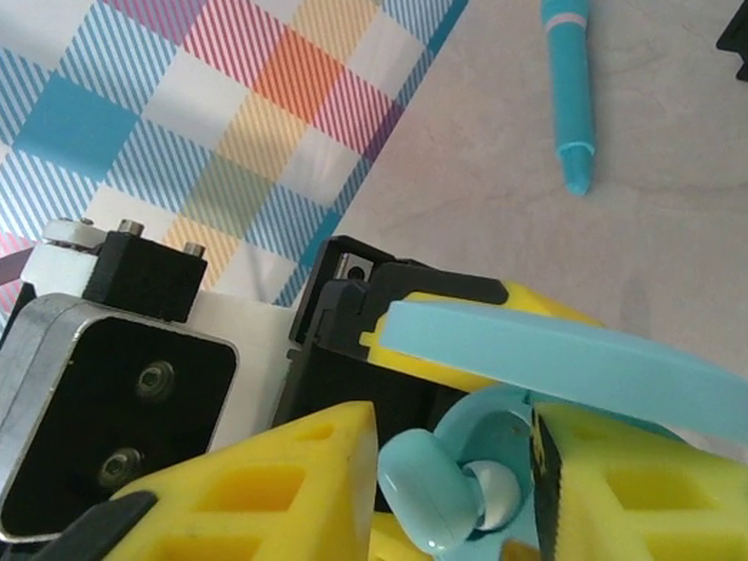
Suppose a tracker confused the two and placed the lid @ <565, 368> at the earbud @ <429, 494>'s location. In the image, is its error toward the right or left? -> left
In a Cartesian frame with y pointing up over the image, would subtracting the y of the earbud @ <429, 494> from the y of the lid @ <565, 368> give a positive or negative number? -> positive
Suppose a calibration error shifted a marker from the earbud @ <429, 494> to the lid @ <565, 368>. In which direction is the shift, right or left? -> right
